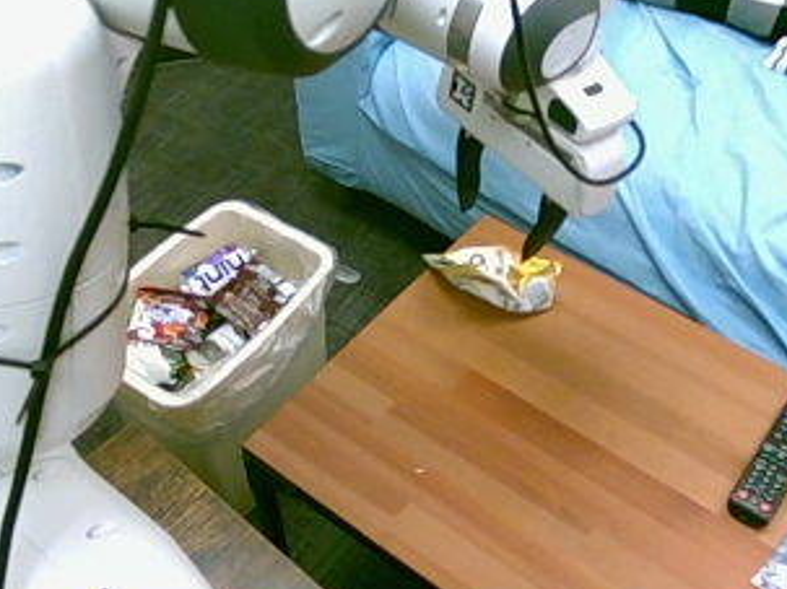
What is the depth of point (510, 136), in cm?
89.2
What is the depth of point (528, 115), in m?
0.853
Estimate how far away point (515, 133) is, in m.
0.886
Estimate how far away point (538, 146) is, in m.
0.868
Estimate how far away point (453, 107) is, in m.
0.940
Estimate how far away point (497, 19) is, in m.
0.695
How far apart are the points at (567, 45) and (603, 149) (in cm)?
12.2
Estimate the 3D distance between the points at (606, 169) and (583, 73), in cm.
8.0
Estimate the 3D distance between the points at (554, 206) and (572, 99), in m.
0.118
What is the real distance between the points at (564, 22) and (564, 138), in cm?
14.0
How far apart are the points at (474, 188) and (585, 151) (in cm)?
18.7
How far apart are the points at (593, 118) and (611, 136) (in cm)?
3.6
